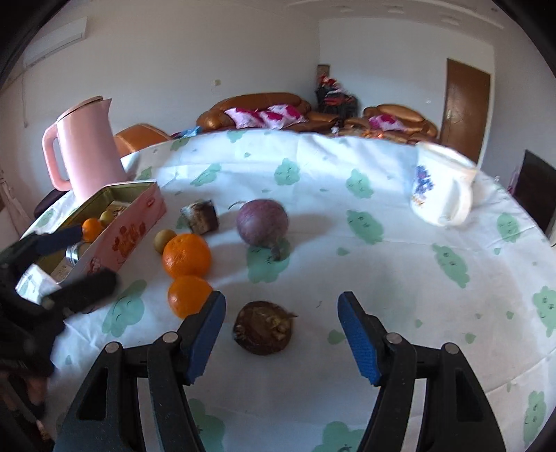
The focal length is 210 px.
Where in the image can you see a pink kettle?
[87, 153]

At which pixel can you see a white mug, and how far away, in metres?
[441,188], 0.208 metres

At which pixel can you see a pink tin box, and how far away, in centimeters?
(139,223), 22.9 centimeters

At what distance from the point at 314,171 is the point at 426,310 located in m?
0.277

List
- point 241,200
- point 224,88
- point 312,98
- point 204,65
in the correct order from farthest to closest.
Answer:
point 312,98 → point 224,88 → point 204,65 → point 241,200

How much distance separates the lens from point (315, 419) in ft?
0.309

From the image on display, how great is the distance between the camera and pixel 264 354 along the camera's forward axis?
0.127 m

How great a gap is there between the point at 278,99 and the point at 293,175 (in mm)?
3194

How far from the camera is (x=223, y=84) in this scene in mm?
2303

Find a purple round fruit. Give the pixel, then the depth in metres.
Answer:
(262,223), 0.190 metres

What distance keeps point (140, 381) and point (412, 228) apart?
0.327 meters

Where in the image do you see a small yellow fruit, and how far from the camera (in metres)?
[107,216], 0.248 metres

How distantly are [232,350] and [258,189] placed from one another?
0.238 meters

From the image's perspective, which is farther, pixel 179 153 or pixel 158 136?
pixel 158 136

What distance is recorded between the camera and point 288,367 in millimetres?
124

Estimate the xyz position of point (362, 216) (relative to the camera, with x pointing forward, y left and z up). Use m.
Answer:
(0.255, -0.103, 0.029)

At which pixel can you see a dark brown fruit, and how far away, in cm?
(264,327), 12.7 cm

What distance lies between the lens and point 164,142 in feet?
1.365

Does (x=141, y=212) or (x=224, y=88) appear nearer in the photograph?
(x=141, y=212)

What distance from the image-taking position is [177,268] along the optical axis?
163 mm

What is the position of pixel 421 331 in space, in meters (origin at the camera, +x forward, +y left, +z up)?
(0.133, -0.114, -0.075)

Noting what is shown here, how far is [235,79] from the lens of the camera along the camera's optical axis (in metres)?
2.374

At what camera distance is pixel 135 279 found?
0.184 metres
